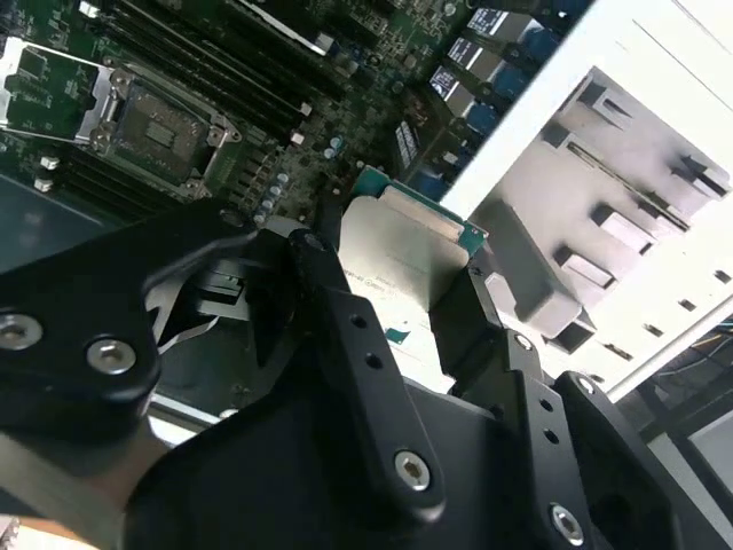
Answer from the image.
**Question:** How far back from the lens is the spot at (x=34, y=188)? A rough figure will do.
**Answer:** Around 35 centimetres

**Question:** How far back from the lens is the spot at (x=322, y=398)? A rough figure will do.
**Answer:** Around 8 centimetres

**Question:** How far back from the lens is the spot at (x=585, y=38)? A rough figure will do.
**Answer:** Around 17 centimetres

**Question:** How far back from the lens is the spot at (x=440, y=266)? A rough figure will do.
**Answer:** Around 14 centimetres

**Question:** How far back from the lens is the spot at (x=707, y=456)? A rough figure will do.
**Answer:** Around 128 centimetres

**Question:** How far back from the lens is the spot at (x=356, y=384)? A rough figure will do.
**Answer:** Around 7 centimetres

